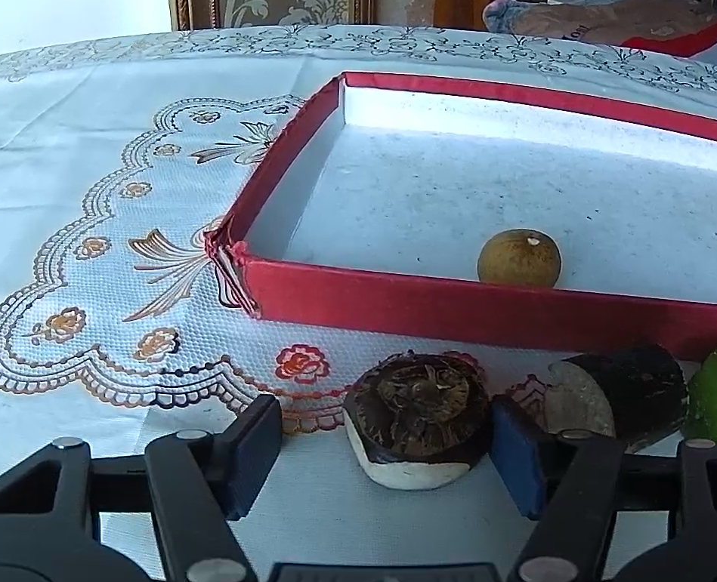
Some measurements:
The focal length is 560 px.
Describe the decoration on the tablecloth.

It has flowers, ribbon-like bows and scalloped, lacy borders.

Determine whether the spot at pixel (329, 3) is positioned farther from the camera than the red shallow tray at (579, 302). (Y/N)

Y.

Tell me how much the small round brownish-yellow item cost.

Can't tell from the photo.

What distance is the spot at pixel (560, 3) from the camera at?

About 47.0 in.

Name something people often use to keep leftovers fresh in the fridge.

A lidded container.

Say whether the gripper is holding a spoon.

No, it isn't.

